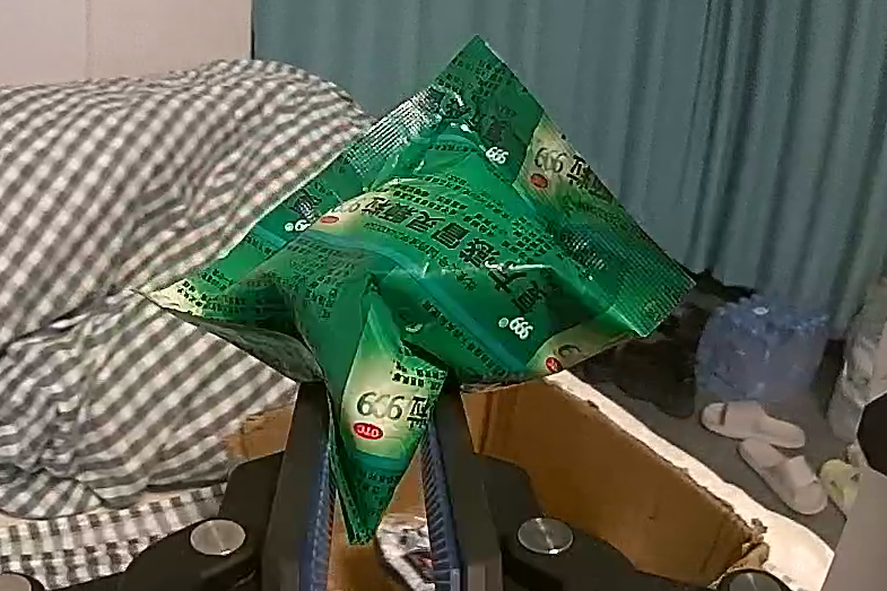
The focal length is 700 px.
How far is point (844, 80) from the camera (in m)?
1.699
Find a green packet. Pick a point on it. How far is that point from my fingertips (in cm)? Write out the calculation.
Where the fingertips would meet: at (371, 410), depth: about 13.1 cm
Green packet: at (459, 242), depth: about 10.2 cm
Forward = object depth - fingertip depth = 10.2 - 13.1 = -2.9 cm
Right of the fingertips: about 1.3 cm
Down from the fingertips: about -3.3 cm
Total distance = sqrt(forward^2 + right^2 + down^2) = sqrt((-2.9)^2 + 1.3^2 + (-3.3)^2) = 4.6 cm
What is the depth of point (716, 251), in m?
2.264
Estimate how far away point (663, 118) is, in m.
2.107
